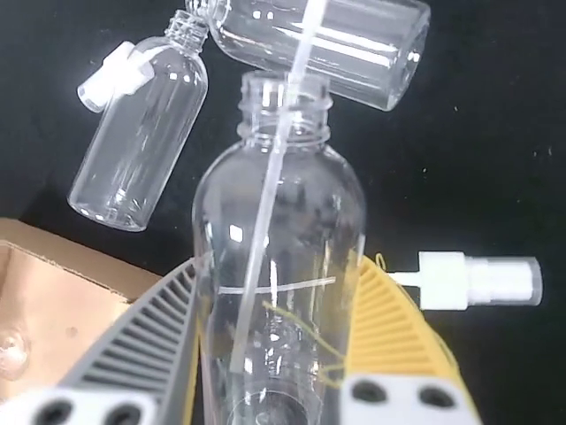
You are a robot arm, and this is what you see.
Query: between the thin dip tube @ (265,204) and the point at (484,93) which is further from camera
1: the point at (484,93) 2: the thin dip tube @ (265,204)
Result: 1
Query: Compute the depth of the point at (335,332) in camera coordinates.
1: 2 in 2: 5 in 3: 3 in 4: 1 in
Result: 2
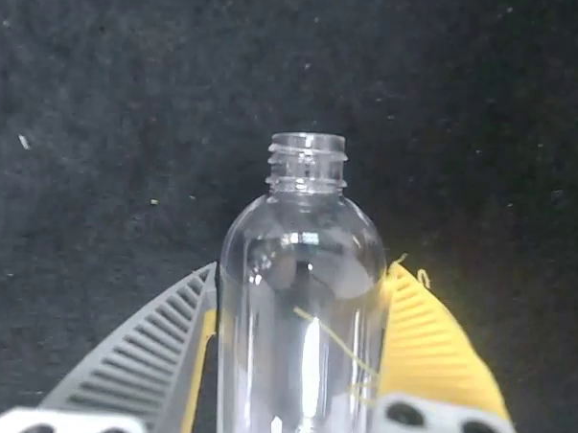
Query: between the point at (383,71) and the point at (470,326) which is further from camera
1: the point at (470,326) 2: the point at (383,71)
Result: 1
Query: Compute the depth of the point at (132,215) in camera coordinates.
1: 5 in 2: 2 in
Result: 1
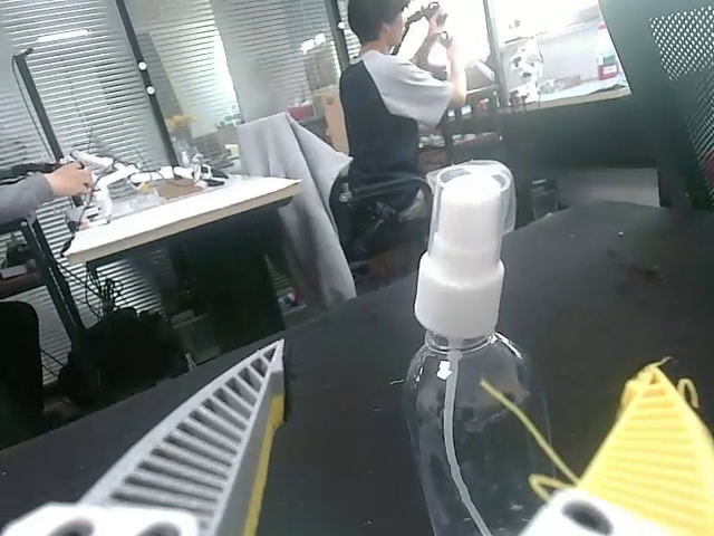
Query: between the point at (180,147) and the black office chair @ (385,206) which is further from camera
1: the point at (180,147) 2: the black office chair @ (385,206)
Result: 1
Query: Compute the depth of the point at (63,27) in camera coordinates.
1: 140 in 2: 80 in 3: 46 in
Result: 2
